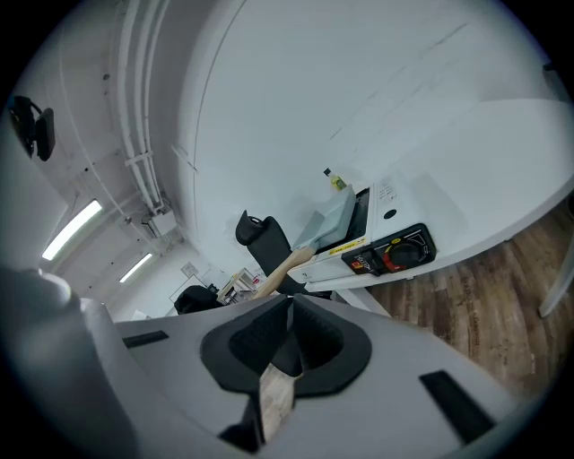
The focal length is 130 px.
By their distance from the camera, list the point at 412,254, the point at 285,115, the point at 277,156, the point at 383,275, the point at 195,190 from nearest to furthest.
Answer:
the point at 412,254, the point at 383,275, the point at 285,115, the point at 277,156, the point at 195,190

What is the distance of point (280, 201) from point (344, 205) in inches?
32.37

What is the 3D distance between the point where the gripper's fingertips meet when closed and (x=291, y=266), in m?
0.139

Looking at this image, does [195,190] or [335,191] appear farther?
[195,190]

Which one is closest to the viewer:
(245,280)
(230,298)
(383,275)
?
(383,275)

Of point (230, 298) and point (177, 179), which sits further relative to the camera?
point (230, 298)

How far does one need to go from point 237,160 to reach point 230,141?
0.172 meters

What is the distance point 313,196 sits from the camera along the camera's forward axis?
0.897m

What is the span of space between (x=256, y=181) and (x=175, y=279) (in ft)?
18.037

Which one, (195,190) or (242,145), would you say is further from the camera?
(195,190)

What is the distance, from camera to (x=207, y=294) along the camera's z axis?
58.94 inches

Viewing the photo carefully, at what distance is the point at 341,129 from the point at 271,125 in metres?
0.431

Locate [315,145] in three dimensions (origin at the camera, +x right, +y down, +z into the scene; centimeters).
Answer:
(14.6, -46.1, 68.8)

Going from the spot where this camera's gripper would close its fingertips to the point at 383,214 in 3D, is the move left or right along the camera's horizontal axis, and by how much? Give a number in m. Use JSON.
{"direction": "right", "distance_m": 0.167}

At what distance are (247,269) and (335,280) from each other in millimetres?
2615

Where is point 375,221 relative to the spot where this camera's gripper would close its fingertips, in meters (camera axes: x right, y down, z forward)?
(0.153, -0.063, 0.102)

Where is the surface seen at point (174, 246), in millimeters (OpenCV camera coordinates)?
(-4453, 723, 4311)

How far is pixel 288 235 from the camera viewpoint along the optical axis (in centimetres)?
127.7

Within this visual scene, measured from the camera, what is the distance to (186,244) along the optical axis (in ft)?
15.107

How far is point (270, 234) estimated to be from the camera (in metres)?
0.806

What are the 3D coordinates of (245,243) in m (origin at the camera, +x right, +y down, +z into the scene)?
(-0.341, 0.123, 1.017)

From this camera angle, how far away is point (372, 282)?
9.09 inches

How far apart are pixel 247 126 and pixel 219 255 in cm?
310.2

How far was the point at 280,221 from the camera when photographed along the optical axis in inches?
48.15

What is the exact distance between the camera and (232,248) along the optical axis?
2308 millimetres

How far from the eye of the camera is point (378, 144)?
1.725ft

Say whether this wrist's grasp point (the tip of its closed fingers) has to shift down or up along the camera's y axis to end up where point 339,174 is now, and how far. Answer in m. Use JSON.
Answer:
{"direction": "up", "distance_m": 0.356}
